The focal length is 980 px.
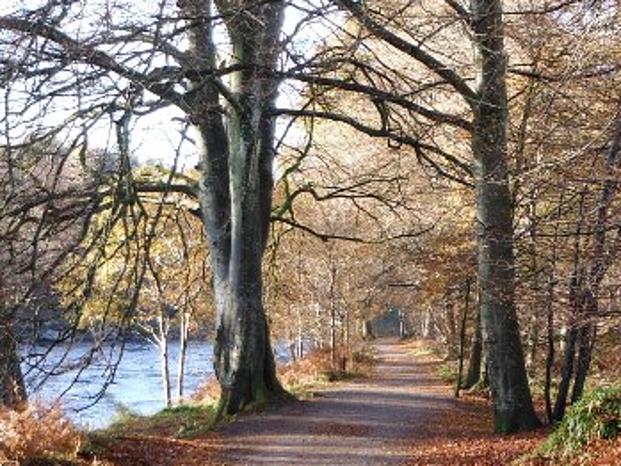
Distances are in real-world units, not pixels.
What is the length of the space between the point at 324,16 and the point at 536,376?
19.1 meters

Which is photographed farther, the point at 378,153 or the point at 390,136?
the point at 378,153

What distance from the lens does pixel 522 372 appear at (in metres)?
15.8

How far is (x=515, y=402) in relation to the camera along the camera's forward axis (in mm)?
15764

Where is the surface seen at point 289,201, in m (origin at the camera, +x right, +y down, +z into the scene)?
(-0.42, -0.64, 19.92)

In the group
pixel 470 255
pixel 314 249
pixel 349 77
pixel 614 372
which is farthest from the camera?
pixel 314 249

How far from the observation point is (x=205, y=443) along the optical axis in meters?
14.7

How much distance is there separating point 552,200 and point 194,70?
18.1 feet

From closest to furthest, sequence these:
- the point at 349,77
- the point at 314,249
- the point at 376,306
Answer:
the point at 349,77
the point at 314,249
the point at 376,306

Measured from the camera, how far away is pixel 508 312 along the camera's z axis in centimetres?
1546

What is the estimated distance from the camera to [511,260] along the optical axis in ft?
47.5

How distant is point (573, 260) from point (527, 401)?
404 centimetres

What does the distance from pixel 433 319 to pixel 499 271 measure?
3283 centimetres

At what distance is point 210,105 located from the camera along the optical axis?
13106 mm

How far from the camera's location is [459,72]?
17677 millimetres

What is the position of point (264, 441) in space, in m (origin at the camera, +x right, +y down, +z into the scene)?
(-0.70, 3.20, 15.00)

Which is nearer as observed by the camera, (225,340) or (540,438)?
(540,438)

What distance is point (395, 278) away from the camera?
106 ft

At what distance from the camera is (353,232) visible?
34.4 m

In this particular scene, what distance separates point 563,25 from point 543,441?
5.48 m

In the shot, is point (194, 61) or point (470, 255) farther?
point (470, 255)

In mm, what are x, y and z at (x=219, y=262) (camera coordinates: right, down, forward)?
(-1687, 548, 18360)

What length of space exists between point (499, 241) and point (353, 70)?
423cm
